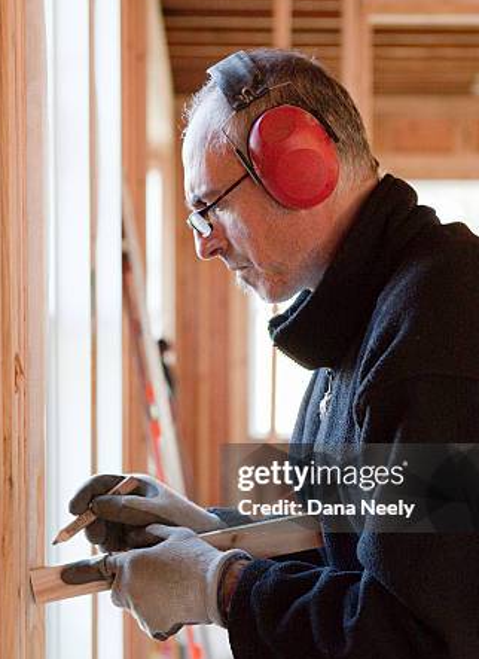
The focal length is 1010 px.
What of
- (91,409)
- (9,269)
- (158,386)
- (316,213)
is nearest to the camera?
(9,269)

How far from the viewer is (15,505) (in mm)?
1044

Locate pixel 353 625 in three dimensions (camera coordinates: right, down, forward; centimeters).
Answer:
(12, 31, 105)

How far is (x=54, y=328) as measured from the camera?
6.04 ft

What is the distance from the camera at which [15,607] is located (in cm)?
104

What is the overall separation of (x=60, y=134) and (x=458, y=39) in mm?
4115

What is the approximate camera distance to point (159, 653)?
4.77 meters

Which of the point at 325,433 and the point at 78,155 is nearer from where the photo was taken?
the point at 325,433

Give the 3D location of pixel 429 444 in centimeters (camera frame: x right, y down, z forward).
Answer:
(19, 12, 101)

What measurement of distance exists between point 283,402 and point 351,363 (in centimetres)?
261

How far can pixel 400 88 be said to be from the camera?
6.73 meters

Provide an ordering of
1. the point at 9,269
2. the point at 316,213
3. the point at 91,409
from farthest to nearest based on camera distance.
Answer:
the point at 91,409 > the point at 316,213 > the point at 9,269

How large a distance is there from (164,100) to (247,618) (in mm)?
4537

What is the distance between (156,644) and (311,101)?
3.71 meters

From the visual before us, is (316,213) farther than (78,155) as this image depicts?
No

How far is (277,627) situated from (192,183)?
1.94ft

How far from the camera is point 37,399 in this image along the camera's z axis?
1.15m

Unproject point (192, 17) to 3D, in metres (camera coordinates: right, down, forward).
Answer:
(-0.22, -1.49, 4.83)

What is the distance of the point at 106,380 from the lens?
7.73 feet

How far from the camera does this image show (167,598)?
1195mm

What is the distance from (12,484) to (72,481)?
81 centimetres

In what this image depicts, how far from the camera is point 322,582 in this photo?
1.11m

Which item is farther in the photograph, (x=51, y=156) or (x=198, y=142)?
(x=51, y=156)
